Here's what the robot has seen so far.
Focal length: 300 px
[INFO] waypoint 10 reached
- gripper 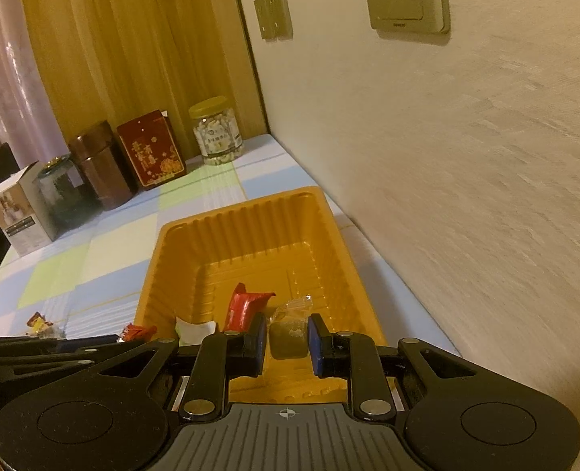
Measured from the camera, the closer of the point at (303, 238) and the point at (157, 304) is the point at (157, 304).
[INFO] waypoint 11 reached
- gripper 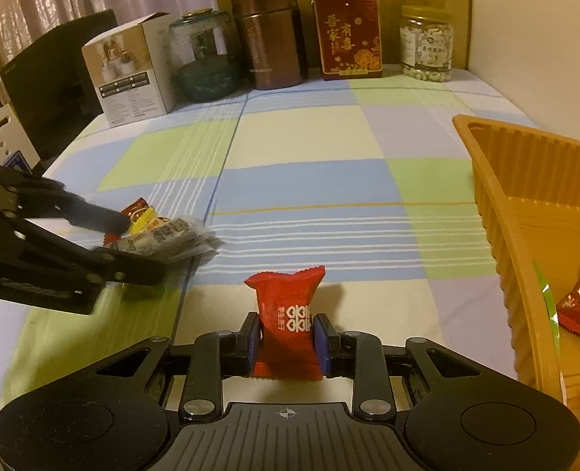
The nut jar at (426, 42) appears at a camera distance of 403 millimeters.
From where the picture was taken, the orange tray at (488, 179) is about 155 millimeters away.
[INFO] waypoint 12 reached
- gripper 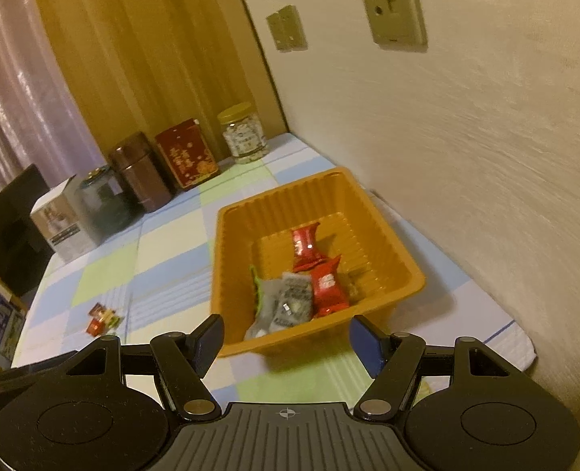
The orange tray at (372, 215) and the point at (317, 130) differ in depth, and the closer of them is the orange tray at (372, 215).
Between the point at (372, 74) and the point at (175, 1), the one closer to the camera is the point at (372, 74).
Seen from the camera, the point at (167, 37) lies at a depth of 605 millimeters.
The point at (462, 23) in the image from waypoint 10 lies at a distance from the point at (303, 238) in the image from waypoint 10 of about 316 millimeters.
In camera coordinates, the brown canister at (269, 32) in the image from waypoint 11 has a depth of 413 millimeters.
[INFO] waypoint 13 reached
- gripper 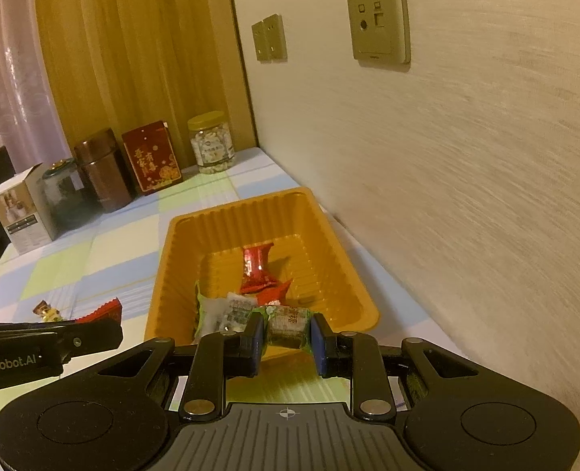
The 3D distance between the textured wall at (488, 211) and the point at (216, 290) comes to 334 millimeters.
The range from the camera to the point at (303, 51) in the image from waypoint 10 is 362 millimeters.
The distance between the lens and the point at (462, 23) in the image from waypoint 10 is 122 millimeters.
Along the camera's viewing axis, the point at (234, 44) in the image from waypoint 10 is 605 millimeters out.
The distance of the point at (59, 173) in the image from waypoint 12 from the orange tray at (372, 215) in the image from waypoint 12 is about 1786 millimeters.
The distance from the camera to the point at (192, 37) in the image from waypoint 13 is 618 millimeters.
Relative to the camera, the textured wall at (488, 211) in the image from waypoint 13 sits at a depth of 198 millimeters.
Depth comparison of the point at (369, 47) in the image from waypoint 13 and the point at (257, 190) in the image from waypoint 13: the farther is the point at (257, 190) in the image from waypoint 13.
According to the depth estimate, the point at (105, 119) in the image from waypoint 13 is 636 millimeters from the camera.
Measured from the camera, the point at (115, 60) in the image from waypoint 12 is 586 millimeters away.
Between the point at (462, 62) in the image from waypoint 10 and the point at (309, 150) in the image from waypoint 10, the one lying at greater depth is the point at (309, 150) in the image from waypoint 10.
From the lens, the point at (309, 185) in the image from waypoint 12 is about 468 millimeters away.
